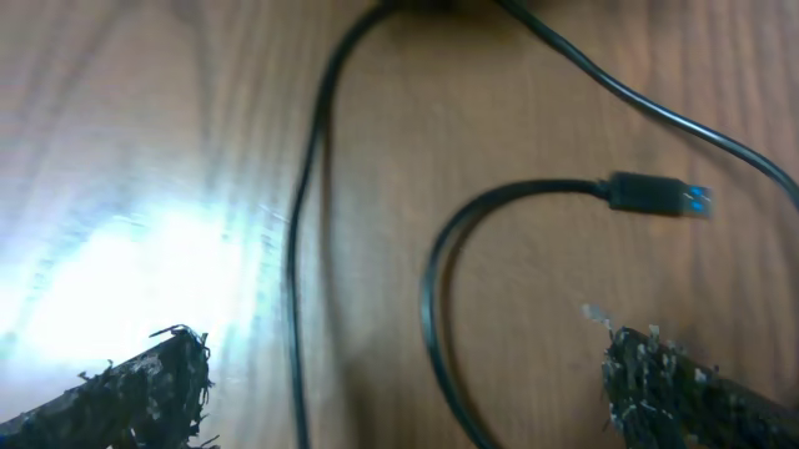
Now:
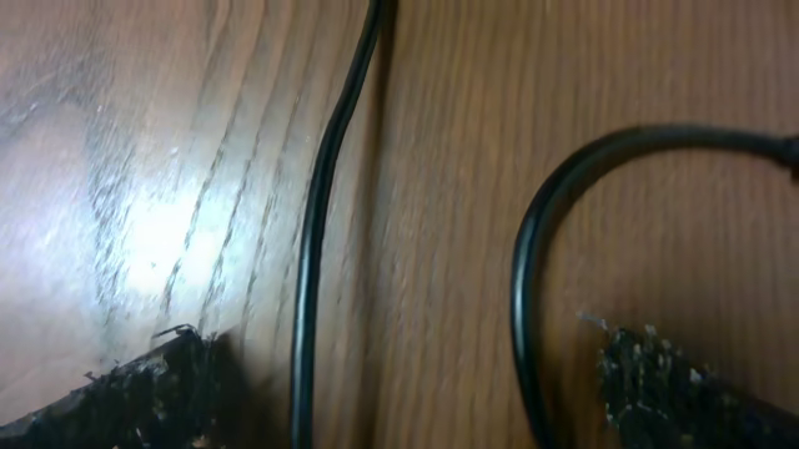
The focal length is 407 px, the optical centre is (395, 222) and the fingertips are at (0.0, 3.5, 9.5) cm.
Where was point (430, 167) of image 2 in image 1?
[367, 229]
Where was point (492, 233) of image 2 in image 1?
[412, 269]
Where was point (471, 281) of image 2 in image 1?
[401, 303]
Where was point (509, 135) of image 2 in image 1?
[418, 201]
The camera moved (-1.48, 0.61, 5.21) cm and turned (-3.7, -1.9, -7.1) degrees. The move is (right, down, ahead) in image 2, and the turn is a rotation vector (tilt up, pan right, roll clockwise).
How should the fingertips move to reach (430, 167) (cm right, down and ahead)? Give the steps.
In image 1: (367, 229)
Lens distortion: small
With the camera's turn undone = (367, 229) rotated by (3.7, 1.9, 7.1) degrees = (381, 200)
Parallax in x = 381 - 430 = -49 px
Pixels from centre = 381 - 395 = -14 px
Depth = (focal length · move right - pixels from centre · move ahead) / parallax = (407 · (-1.48) - (-14) · 5.21) / (-49) = (-602.36 - (-72.94)) / (-49) = -529.42 / (-49) = 10.8 cm
Right of the camera = (x - centre x) · depth / focal length = (430 - 395) · 10.8 / 407 = 0.9 cm
Down from the camera = (y - centre y) · depth / focal length = (167 - 222) · 10.8 / 407 = -1.5 cm
Offset = (right, down, depth) - fingertips = (0.9, -1.5, 10.8) - (0.0, 3.5, 9.5) = (0.9, -5.0, 1.3) cm
If I closed now, would that point be between the fingertips? no
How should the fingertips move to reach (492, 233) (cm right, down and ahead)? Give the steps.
In image 1: (412, 269)
Lens distortion: small
With the camera's turn undone = (412, 269) rotated by (3.7, 1.9, 7.1) degrees = (421, 245)
Parallax in x = 421 - 492 = -71 px
Pixels from centre = 421 - 395 = 26 px
Depth = (focal length · move right - pixels from centre · move ahead) / parallax = (407 · (-1.48) - 26 · 5.21) / (-71) = (-602.36 - 135.46) / (-71) = -737.82 / (-71) = 10.4 cm
Right of the camera = (x - centre x) · depth / focal length = (492 - 395) · 10.4 / 407 = 2.5 cm
Down from the camera = (y - centre y) · depth / focal length = (233 - 222) · 10.4 / 407 = 0.3 cm
Offset = (right, down, depth) - fingertips = (2.5, 0.3, 10.4) - (0.0, 3.5, 9.5) = (2.5, -3.2, 0.9) cm
If I closed now, would that point be between the fingertips? no
